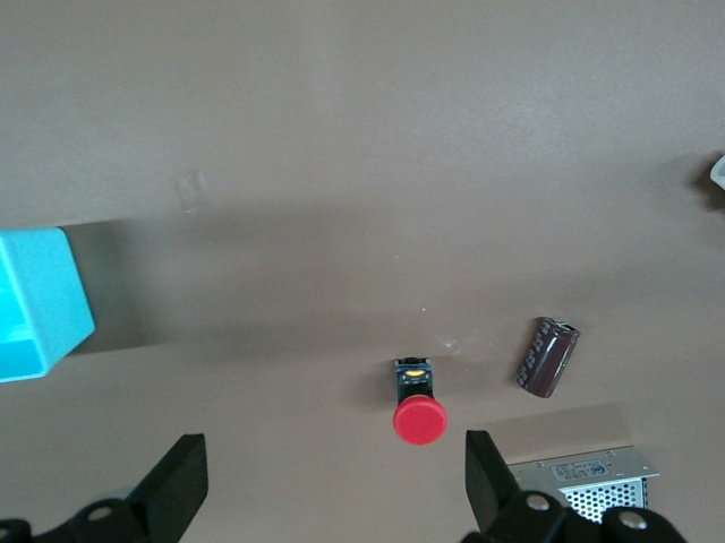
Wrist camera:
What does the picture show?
A robot gripper's black fingers are over a plain grey-brown surface holding a bright blue container, a red push-button, a dark cylindrical component and a silver metal box with a perforated side.
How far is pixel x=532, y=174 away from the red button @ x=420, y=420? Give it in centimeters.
Going straight from pixel x=532, y=174 to the red button @ x=420, y=420 covers 20.6 centimetres.
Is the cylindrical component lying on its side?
Yes, it is lying on its side.
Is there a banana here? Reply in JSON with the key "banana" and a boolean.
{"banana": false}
